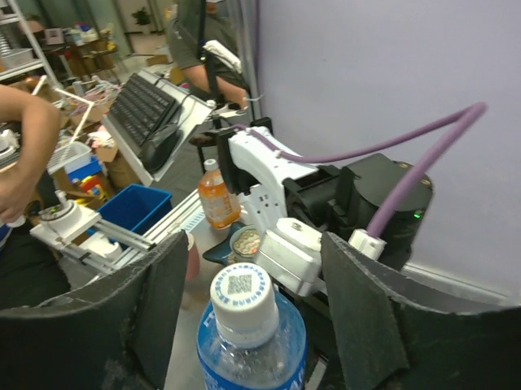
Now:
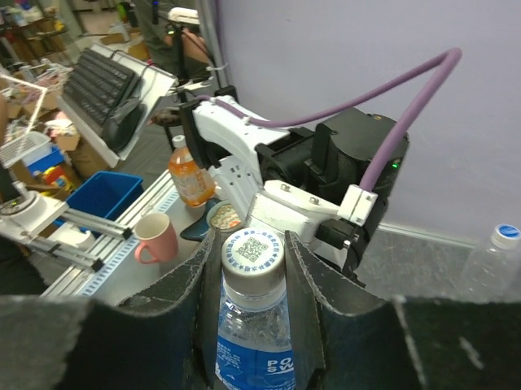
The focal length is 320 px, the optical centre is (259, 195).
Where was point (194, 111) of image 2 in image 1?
[229, 139]
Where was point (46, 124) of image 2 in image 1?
[89, 135]
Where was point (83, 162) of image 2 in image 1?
[118, 173]
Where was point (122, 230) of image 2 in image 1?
[148, 245]
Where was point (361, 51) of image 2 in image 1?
[394, 92]
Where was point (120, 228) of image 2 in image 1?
[147, 243]
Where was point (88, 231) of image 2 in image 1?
[116, 243]
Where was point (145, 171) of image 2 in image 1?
[175, 187]
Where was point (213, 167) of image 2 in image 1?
[243, 194]
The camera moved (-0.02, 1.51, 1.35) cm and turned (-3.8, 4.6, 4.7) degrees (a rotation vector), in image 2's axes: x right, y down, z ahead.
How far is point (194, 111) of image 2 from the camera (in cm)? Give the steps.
In image 1: (229, 139)
Lens distortion: small
Corrected for the turn = (229, 139) rotated by (3.8, -4.6, -4.7) degrees = (197, 120)
Disparity in y = 120 - 111 = 9 px, too small to triangulate
Depth ≈ 47.0 cm
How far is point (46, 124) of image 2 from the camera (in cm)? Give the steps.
In image 1: (89, 135)
Lens distortion: small
Corrected for the turn = (89, 135) rotated by (3.8, -4.6, -4.7) degrees = (46, 125)
Disparity in y = 125 - 124 = 1 px, too small to triangulate
Depth ≈ 258.3 cm
